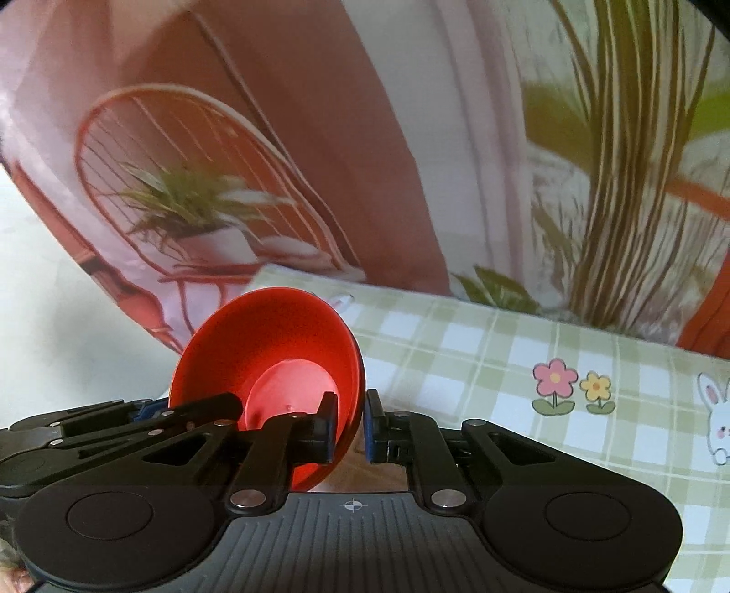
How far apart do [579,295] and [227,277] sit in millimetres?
533

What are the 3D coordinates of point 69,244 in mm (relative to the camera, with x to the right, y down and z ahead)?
(-682, -179, 593)

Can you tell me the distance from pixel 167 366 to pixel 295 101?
1.11 m

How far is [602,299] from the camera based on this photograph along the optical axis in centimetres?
28.3

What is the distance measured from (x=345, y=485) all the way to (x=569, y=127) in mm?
319

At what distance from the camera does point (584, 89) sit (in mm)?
141

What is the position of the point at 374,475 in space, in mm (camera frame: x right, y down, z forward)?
(16, 127, 259)

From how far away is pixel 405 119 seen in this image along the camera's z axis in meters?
0.22

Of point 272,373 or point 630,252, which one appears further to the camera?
point 630,252

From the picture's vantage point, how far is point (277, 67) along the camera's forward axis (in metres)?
0.20

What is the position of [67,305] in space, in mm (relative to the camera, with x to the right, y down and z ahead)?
(-890, -45, 785)

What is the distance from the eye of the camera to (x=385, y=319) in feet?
1.20

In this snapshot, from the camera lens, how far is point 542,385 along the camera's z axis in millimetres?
261

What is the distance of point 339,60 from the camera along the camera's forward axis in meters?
0.19

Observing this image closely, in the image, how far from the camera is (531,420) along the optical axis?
24.6cm

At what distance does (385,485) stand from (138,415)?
0.19 m

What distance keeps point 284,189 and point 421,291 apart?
208mm

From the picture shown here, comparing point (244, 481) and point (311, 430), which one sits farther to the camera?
point (311, 430)

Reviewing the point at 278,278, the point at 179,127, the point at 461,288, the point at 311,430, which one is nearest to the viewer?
the point at 311,430

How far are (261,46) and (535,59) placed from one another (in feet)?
0.62

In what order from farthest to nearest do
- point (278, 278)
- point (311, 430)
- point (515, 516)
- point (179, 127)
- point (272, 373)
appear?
point (278, 278) → point (179, 127) → point (272, 373) → point (311, 430) → point (515, 516)

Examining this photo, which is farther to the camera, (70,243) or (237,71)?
(70,243)

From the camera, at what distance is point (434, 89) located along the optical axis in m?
0.19
